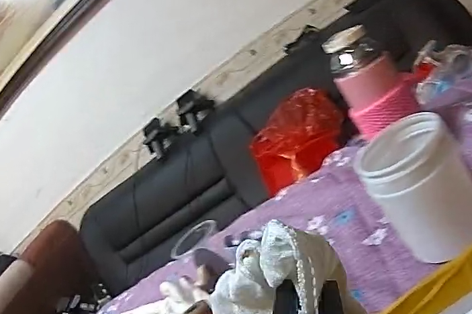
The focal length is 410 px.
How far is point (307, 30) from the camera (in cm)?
154.8
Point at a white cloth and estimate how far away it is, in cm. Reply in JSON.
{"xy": [291, 254], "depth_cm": 11.0}
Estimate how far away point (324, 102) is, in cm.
132.4
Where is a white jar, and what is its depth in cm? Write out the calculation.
Pixel: (413, 172)
Opposite edges: (385, 215), (464, 163)
Apparent size = sqrt((464 - 385)^2 + (215 - 163)^2) = 95 px
Actual size ≈ 7.6 cm
Distance from the camera = focal length * actual size / apparent size = 410 * 7.6 / 95 = 32.8 cm
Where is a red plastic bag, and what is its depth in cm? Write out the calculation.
Pixel: (302, 130)
Opposite edges: (259, 166), (336, 107)
Apparent size = sqrt((336 - 259)^2 + (166 - 107)^2) = 97 px
Actual size ≈ 31.5 cm
Distance from the camera = focal length * actual size / apparent size = 410 * 31.5 / 97 = 133.1 cm
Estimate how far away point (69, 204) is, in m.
1.869
